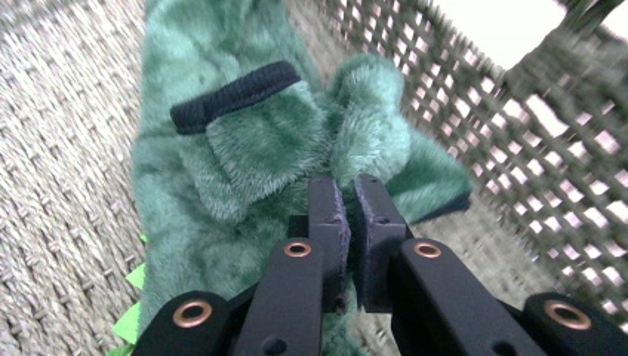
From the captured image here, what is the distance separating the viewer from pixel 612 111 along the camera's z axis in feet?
0.334

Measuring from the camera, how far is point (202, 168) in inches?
5.15

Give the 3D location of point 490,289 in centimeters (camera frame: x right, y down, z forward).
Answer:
(9.2, 5.8, 16.6)

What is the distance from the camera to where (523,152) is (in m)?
0.138

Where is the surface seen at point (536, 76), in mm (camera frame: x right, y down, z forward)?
(80, -36, 114)

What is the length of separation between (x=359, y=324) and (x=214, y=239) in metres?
0.087

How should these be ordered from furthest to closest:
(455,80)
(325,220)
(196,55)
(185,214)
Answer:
(196,55)
(455,80)
(185,214)
(325,220)

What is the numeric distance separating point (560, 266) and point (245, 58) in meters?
0.197

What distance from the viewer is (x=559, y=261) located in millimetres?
158

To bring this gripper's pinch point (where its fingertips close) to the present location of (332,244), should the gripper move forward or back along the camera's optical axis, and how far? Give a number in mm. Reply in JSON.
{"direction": "back", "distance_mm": 34}

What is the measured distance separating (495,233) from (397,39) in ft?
0.382

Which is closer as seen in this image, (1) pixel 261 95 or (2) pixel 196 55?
(1) pixel 261 95

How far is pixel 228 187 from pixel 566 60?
124 mm

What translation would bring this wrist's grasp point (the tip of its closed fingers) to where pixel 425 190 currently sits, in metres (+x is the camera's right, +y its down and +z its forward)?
(0.034, -0.003, 0.011)

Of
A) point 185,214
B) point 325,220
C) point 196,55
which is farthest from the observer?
point 196,55

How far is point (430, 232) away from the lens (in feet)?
0.570

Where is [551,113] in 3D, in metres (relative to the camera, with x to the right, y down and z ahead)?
(0.088, -0.024, 0.118)

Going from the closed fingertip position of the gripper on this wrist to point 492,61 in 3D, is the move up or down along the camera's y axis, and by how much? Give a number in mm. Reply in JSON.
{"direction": "up", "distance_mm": 54}

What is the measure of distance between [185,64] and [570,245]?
20.5 centimetres

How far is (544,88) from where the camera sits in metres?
0.115

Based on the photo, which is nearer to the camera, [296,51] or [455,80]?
[455,80]

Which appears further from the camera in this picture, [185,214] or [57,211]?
[57,211]

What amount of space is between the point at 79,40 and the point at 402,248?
0.224 metres

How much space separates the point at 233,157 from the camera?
129mm

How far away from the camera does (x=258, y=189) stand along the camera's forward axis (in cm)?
12.2

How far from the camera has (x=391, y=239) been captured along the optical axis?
79 mm

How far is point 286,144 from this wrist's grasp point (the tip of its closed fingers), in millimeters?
34
